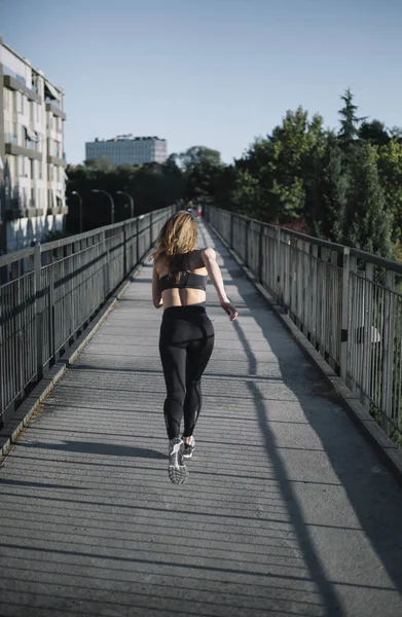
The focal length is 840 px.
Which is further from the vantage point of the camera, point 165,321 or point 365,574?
point 165,321

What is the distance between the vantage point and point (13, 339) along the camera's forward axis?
20.2 ft

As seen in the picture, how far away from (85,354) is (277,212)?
67.7m

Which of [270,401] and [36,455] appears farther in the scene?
[270,401]

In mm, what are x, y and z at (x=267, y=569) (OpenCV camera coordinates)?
(300, 1168, 3785)

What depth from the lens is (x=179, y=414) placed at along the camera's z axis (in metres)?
5.23

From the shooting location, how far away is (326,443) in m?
5.80

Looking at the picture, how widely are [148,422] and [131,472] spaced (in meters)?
1.18

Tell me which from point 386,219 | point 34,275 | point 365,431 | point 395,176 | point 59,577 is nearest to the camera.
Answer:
point 59,577

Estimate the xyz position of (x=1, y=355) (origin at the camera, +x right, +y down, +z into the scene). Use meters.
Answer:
(-1.34, 0.31, 5.67)

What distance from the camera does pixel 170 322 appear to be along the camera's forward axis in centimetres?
516

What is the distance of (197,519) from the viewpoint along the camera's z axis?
4.38 meters

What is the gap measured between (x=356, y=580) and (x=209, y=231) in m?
44.6

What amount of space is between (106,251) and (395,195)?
66.3 metres

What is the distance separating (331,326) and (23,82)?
7648 centimetres

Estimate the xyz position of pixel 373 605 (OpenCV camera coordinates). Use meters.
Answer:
(0.71, 1.21, 3.46)

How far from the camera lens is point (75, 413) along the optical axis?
6535mm

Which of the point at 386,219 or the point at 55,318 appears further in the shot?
the point at 386,219

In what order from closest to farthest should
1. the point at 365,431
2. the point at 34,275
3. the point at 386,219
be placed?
the point at 365,431 → the point at 34,275 → the point at 386,219

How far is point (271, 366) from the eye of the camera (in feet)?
27.8

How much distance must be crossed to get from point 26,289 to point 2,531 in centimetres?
274

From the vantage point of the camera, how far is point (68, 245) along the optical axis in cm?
878

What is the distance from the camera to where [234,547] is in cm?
402
